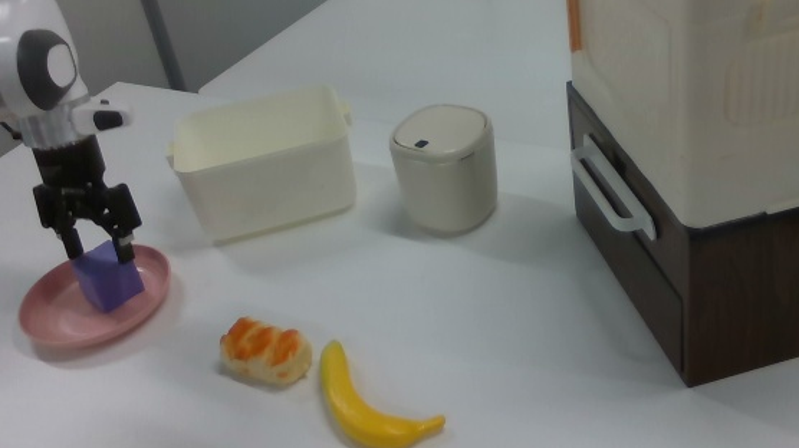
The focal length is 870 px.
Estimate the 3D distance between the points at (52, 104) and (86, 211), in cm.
17.7
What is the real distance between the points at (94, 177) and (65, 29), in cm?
18.2
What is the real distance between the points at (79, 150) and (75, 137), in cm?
2.0
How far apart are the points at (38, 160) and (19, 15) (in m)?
0.186
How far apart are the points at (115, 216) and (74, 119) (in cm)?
12.8
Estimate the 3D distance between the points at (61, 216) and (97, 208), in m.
0.060
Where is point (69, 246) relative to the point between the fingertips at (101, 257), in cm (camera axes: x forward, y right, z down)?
0.7, -4.4, -1.5
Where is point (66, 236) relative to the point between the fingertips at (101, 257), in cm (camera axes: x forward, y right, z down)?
0.2, -4.6, -2.8
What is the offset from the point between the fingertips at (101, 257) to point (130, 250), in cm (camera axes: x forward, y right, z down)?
-2.7, 4.8, -1.2
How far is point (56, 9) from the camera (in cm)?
103.0
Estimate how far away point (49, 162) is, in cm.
105.8
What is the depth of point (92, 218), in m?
1.095
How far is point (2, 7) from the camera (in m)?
0.978
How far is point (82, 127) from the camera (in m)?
1.053
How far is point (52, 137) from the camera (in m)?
1.039
